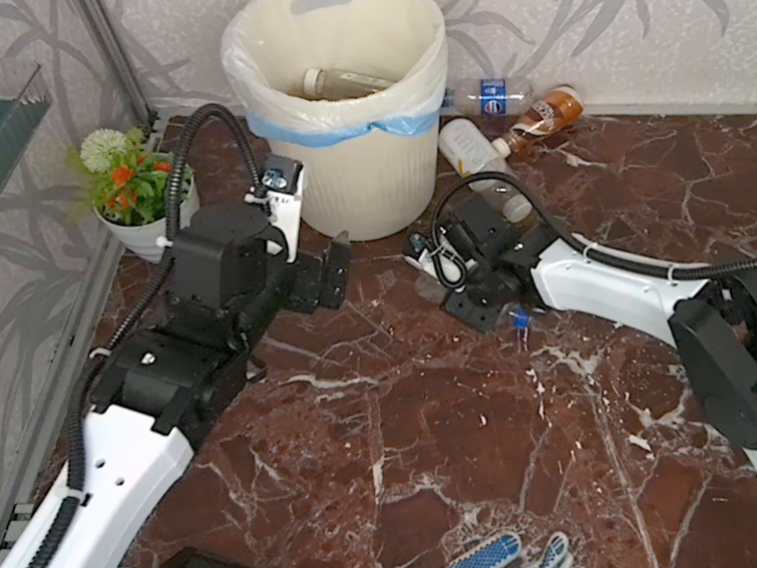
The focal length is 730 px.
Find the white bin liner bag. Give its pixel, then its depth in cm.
(311, 58), 107.5 cm
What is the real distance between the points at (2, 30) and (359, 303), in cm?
56.8
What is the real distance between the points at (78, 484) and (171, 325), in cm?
13.0
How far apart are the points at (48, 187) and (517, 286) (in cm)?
69.4
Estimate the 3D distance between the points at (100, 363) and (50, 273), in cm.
56.5
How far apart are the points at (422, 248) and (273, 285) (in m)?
0.282
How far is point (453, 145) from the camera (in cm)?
112.1
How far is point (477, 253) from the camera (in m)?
0.785
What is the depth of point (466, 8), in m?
1.139
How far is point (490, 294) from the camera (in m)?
0.826
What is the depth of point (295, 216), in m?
0.658
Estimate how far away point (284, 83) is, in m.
1.050
